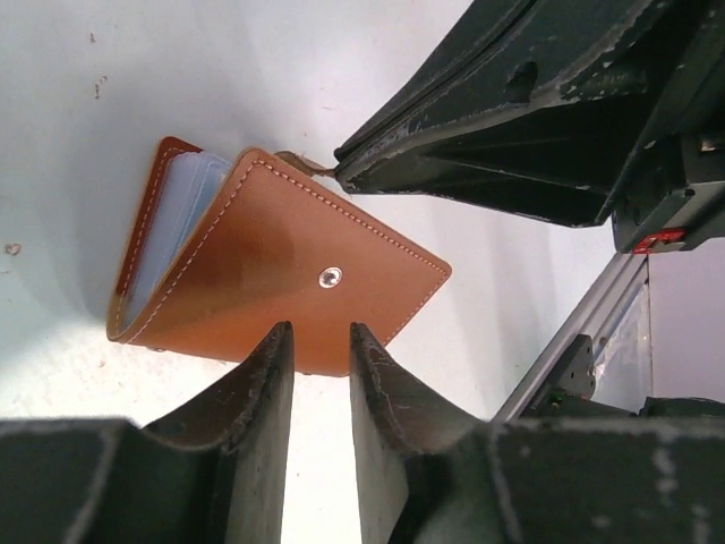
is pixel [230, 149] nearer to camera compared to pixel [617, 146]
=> No.
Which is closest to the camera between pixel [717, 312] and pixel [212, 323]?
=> pixel [212, 323]
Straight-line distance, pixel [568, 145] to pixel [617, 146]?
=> It comes to 1.4 centimetres.
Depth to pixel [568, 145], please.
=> 13.0 centimetres or so.
